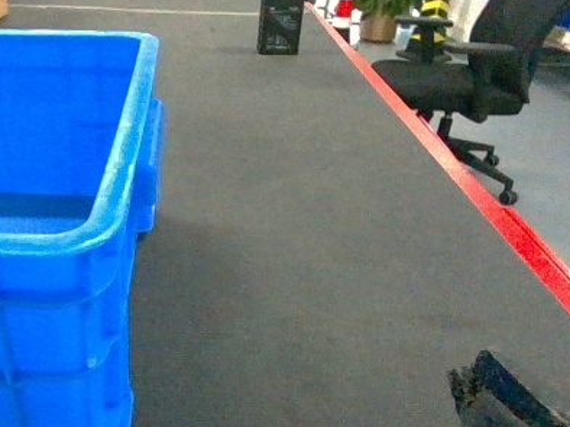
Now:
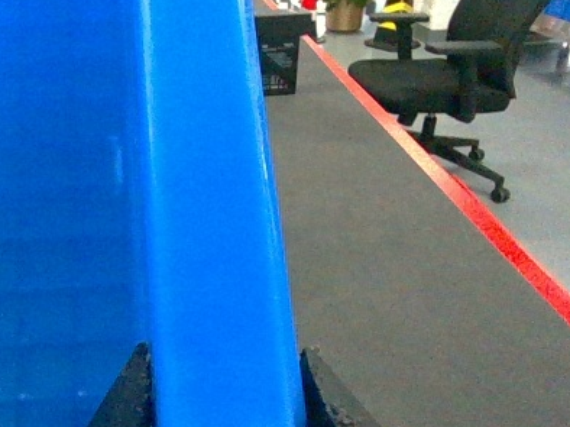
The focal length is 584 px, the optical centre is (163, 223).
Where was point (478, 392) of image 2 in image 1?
[387, 242]
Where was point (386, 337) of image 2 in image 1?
[324, 208]
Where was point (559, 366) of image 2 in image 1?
[460, 234]
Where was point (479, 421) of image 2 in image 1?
[381, 257]
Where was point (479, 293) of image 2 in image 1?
[412, 189]
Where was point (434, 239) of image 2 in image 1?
[387, 156]
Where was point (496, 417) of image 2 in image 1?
[397, 256]
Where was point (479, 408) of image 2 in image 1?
[385, 251]
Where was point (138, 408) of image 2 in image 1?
on the gripper
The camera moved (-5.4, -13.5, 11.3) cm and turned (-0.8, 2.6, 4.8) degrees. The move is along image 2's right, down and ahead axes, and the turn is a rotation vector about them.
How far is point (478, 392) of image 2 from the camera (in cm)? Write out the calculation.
Match in image 1: (387, 242)
Lens distortion: small
With the camera's turn undone = (387, 242) rotated by (0.8, -2.6, -4.8) degrees = (358, 216)
Parallax in y = 216 - 392 = -176 px
Pixels from centre = 216 - 223 = -7 px
Depth = (focal length * move down - pixels from centre * move ahead) / parallax = (584 * (-13.5) - (-7) * 11.3) / (-176) = (-7884 - (-79.1)) / (-176) = -7804.9 / (-176) = 44.3 cm
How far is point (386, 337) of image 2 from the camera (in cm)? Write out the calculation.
Match in image 1: (324, 208)
Lens distortion: small
With the camera's turn undone = (324, 208) rotated by (0.8, -2.6, -4.8) degrees = (294, 188)
Parallax in y = 188 - 337 = -149 px
Pixels from centre = 188 - 223 = -35 px
Depth = (focal length * move down - pixels from centre * move ahead) / parallax = (584 * (-13.5) - (-35) * 11.3) / (-149) = (-7884 - (-395.5)) / (-149) = -7488.5 / (-149) = 50.3 cm
